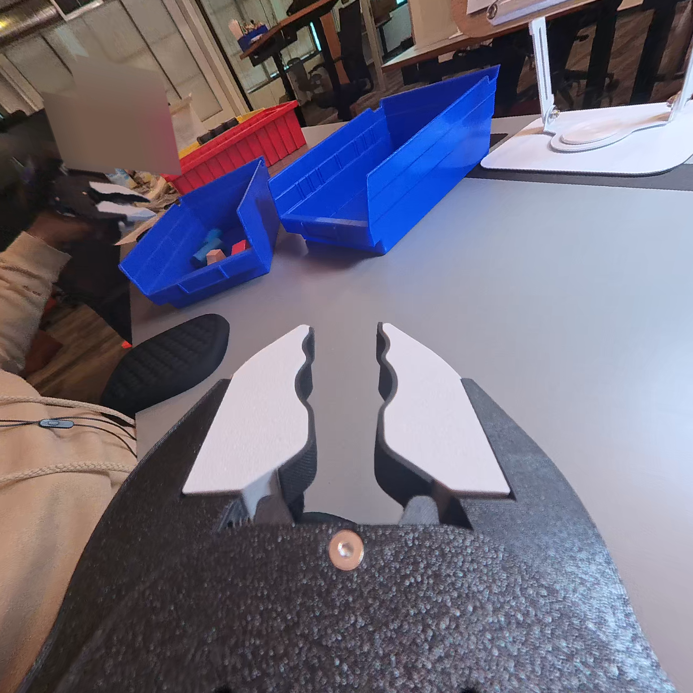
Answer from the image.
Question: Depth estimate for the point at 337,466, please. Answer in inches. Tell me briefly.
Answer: Seen from the camera, the point at 337,466 lies at a depth of 9 in.

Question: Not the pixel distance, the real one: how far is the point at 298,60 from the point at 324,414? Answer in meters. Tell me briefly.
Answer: Between the point at 298,60 and the point at 324,414, the distance is 6.00 m.

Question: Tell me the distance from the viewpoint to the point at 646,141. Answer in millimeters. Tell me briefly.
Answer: The distance from the camera to the point at 646,141 is 327 mm.

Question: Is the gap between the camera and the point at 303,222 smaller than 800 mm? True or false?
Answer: true

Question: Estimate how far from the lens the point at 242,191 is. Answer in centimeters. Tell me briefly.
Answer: The point at 242,191 is at a depth of 60 cm.

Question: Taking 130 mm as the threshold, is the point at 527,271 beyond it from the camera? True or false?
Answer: true

